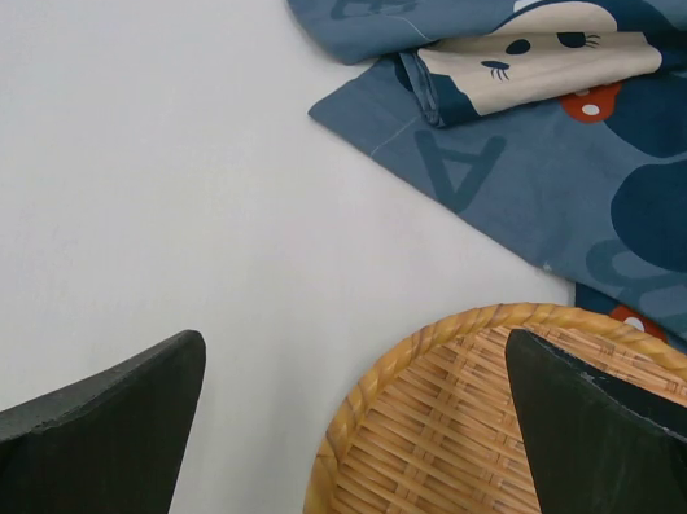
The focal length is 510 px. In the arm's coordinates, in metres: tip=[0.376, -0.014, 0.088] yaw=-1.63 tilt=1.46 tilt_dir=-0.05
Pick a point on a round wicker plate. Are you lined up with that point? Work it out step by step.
Round wicker plate: at (421, 493)
Going straight down, the gripper lands at: (357, 404)
Gap right in the image ≈ 0.024 m
Gap up in the image ≈ -0.030 m
Image right, in the arm's axes = (cos(yaw), sin(yaw)) = (cos(-1.63), sin(-1.63)) = (-0.059, -0.998)
Image up, in the arm's axes = (-sin(yaw), cos(yaw)) = (0.998, -0.059)
Move = gap right × image right + gap up × image up = 0.024 × (-0.059, -0.998) + (-0.030) × (0.998, -0.059) = (-0.031, -0.022) m
New position = tip + move = (0.376, -0.014) + (-0.031, -0.022) = (0.345, -0.036) m
Length of the move = √((-0.031)² + (-0.022)²) = 0.038 m
Lined up (within 0.02 m)? 0.038 ≥ 0.02, so no
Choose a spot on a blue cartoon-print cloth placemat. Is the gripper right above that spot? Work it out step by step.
Blue cartoon-print cloth placemat: at (589, 108)
Going straight down, the gripper lands at: (357, 404)
Gap right in the image ≈ 0.128 m
Gap up in the image ≈ 0.171 m
Image right, in the arm's axes = (cos(yaw), sin(yaw)) = (cos(-1.63), sin(-1.63)) = (-0.059, -0.998)
Image up, in the arm's axes = (-sin(yaw), cos(yaw)) = (0.998, -0.059)
Move = gap right × image right + gap up × image up = 0.128 × (-0.059, -0.998) + 0.171 × (0.998, -0.059) = (0.163, -0.138) m
New position = tip + move = (0.376, -0.014) + (0.163, -0.138) = (0.539, -0.152) m
Length of the move = √(0.163² + (-0.138)²) = 0.214 m
Lined up (within 0.02 m)? 0.214 ≥ 0.02, so no
